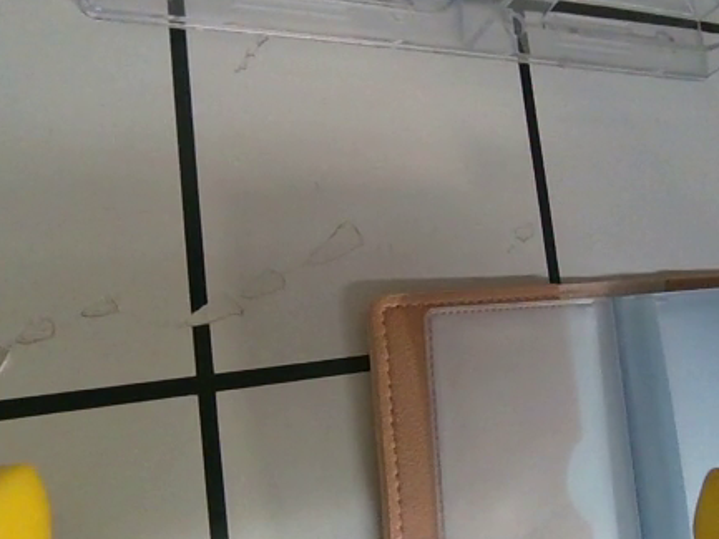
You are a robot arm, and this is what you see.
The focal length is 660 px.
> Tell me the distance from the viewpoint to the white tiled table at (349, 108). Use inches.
6.6 in
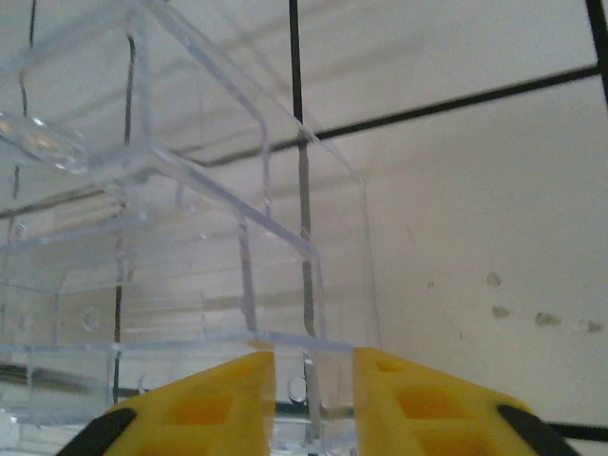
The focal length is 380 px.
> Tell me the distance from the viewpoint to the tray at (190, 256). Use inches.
6.5 in
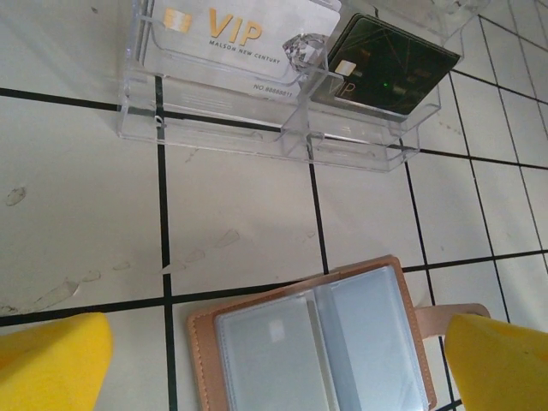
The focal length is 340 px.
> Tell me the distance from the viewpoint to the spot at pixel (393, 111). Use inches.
9.0 in
